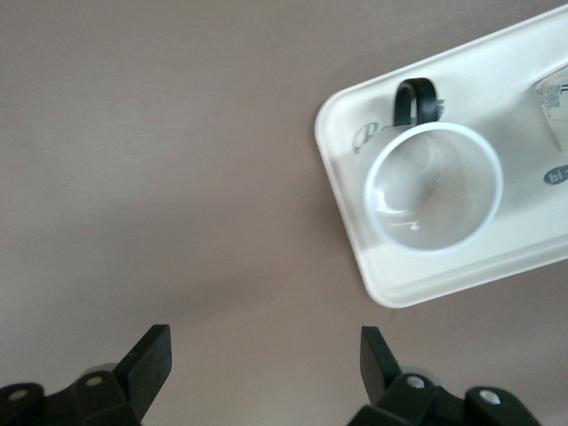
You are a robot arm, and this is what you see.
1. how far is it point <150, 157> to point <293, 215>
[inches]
Around 5.8 inches
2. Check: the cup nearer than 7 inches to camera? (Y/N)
N
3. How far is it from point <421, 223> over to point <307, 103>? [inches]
Around 6.0 inches
